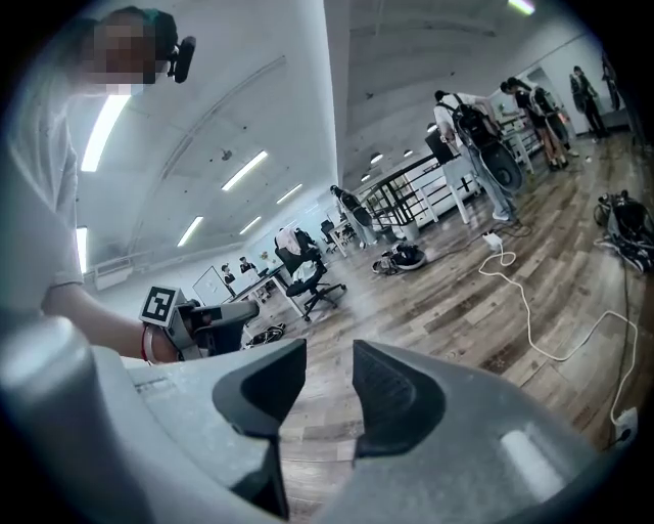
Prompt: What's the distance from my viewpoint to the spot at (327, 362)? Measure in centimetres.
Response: 104.6 cm

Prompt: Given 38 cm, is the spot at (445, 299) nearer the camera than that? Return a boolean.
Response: false

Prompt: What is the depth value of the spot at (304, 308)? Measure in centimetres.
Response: 228.4 cm

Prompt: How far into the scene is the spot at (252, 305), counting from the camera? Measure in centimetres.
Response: 23.7 cm

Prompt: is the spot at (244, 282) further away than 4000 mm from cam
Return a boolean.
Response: false

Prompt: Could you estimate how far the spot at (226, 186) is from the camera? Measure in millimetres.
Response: 2783 mm

